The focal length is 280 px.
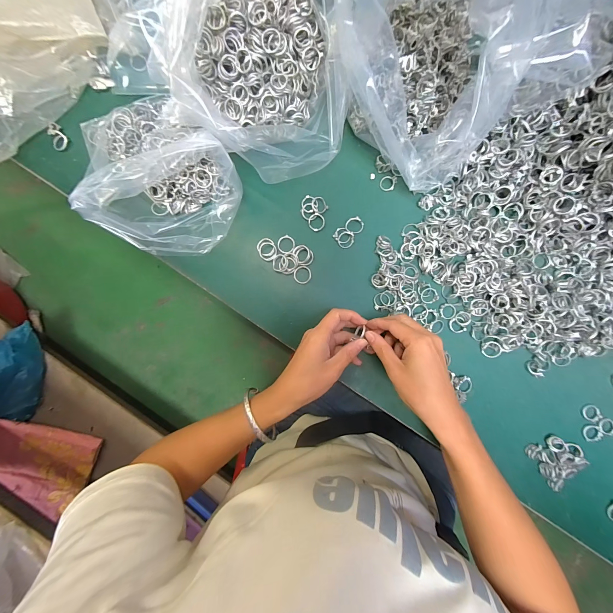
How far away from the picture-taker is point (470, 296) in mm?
354

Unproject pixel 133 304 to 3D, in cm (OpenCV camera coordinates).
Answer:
(-66.9, -0.7, 107.3)

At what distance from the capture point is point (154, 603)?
0.523ft

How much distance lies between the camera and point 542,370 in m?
0.35

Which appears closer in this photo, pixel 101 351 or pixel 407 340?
pixel 407 340

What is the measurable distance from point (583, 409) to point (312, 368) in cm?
36.5

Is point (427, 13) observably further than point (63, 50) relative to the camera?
No

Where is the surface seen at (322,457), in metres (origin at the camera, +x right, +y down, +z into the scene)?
(0.021, 0.196, 0.360)

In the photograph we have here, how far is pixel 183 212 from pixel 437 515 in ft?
1.85

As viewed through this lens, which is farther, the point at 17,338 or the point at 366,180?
the point at 17,338

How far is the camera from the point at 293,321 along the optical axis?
35.6 centimetres

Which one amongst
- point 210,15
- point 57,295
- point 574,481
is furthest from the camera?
point 57,295

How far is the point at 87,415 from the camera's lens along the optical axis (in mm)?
857

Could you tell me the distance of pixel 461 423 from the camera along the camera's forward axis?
25.9cm

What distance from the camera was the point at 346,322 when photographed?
1.098 ft

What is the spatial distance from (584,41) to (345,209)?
28.4cm

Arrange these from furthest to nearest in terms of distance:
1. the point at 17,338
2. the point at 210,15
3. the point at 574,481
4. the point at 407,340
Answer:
1. the point at 17,338
2. the point at 574,481
3. the point at 210,15
4. the point at 407,340

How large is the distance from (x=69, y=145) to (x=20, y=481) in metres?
1.03

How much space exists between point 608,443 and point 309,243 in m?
0.46

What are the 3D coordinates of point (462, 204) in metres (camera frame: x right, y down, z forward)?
(0.198, -0.130, 0.354)

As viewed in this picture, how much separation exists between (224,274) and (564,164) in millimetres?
418

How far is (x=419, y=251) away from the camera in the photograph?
1.158ft

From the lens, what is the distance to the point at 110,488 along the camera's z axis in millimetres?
227
